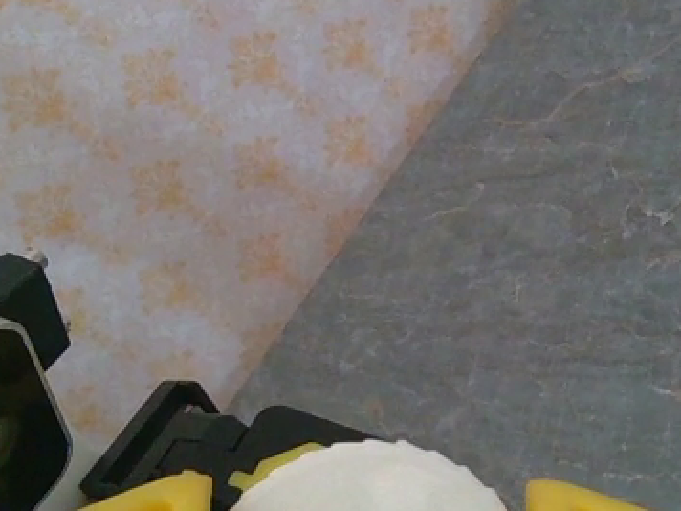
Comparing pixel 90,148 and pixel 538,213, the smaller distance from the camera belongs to pixel 538,213.
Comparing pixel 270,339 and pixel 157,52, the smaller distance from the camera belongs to pixel 157,52.
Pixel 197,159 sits 68.3 centimeters from the camera.
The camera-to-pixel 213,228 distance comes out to 70.9 centimeters.
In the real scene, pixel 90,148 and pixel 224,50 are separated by 14.3 centimeters, point to point.
